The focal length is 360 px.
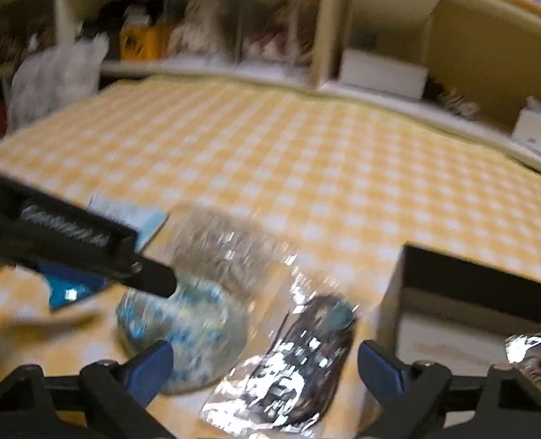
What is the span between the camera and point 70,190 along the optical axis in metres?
0.37

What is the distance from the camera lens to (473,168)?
0.50 m

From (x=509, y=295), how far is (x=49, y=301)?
1.254ft

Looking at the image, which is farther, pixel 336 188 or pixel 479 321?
pixel 336 188

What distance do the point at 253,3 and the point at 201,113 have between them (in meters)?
0.35

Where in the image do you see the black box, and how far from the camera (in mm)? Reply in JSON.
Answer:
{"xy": [495, 288], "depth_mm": 247}

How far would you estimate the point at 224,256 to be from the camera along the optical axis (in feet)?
0.94

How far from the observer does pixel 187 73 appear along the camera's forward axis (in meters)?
0.71

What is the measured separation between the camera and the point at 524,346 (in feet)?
0.79

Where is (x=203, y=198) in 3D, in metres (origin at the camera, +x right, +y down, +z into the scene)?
(-0.073, -0.023, 0.382)

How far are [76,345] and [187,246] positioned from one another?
0.403 feet

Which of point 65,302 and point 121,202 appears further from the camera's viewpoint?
point 121,202

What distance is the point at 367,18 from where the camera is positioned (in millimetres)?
680

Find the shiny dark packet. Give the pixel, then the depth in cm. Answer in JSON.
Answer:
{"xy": [300, 369], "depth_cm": 23.4}

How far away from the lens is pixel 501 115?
720mm

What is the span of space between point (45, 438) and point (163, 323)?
7.05 inches

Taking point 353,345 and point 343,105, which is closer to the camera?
point 353,345

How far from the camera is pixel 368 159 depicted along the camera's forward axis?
481 millimetres

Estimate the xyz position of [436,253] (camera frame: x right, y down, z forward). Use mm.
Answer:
(128, 24, 252)
